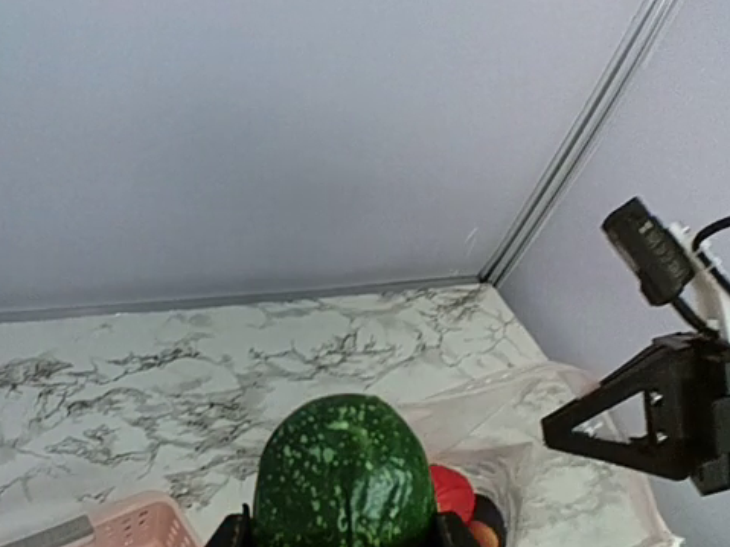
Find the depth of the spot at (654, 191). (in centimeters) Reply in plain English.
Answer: Along the camera's viewing axis, the spot at (654, 191) is 66.4cm out.
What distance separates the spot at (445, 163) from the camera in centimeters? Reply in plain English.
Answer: From the look of it, the spot at (445, 163) is 66.6cm from the camera.
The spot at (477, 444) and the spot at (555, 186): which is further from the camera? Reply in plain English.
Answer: Checking the spot at (477, 444) against the spot at (555, 186), the farther from the camera turns out to be the spot at (555, 186).
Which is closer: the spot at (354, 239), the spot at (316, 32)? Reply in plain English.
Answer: Of the spot at (316, 32) and the spot at (354, 239), the one nearer the lens is the spot at (316, 32).
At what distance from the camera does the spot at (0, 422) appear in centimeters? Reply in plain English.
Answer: The distance from the camera to the spot at (0, 422) is 38.3cm.
